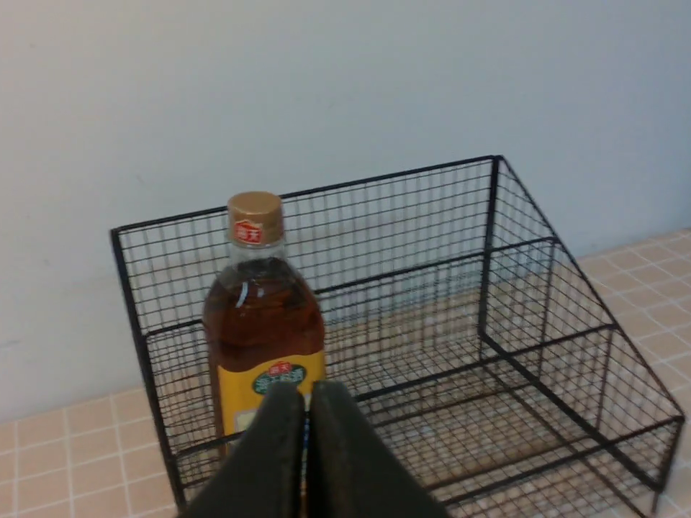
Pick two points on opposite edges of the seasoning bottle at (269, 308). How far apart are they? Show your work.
Actual span ≈ 7.5 cm
Opposite edges: (202, 318), (317, 302)
Span in pixels = √((317 − 202)² + (318 − 302)²) = 116 px
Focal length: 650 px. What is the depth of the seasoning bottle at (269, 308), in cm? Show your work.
Distance = focal length × actual span / span in pixels = 650 × 7.5 / 116 = 42.0 cm
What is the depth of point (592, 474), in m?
0.562
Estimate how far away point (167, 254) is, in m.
0.621
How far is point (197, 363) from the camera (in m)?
0.657
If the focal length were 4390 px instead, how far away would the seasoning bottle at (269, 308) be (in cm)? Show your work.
Distance = focal length × actual span / span in pixels = 4390 × 7.5 / 116 = 283.8 cm
